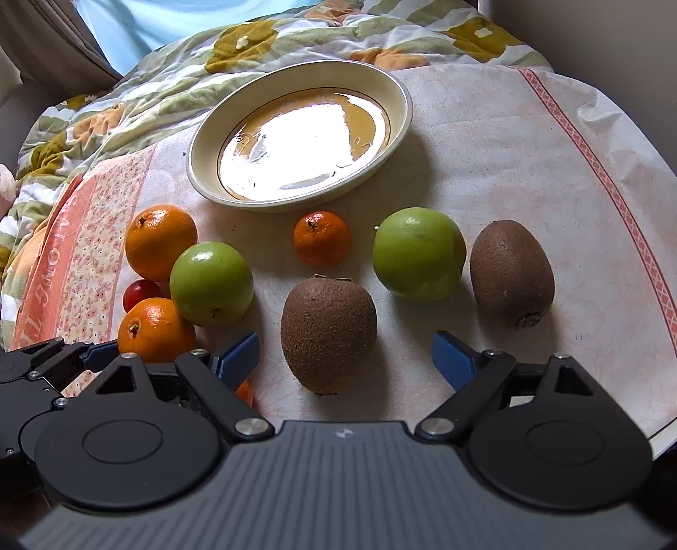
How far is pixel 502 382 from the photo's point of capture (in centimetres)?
7.1

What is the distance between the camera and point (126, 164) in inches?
13.07

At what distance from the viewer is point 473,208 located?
21.5 centimetres

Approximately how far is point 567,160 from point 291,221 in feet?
0.82

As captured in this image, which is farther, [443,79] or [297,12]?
[297,12]

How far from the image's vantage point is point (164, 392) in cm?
7.6

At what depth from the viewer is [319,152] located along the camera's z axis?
0.847 ft

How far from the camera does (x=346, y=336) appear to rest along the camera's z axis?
0.502 feet

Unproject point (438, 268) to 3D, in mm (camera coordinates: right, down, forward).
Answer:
(49, 4, 157)

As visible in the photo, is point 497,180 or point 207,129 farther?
point 207,129

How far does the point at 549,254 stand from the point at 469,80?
0.22m

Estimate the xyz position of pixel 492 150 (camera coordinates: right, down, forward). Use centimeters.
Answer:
(12.8, -9.4, 23.8)

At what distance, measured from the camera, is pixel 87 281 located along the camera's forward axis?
9.99 inches

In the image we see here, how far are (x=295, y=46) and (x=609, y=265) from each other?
819 millimetres

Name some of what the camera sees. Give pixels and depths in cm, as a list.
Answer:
- kiwi (329, 332): 15.2 cm

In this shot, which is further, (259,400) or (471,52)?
(471,52)

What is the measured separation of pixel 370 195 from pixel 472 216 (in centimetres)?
7.7

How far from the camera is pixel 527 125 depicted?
9.69 inches
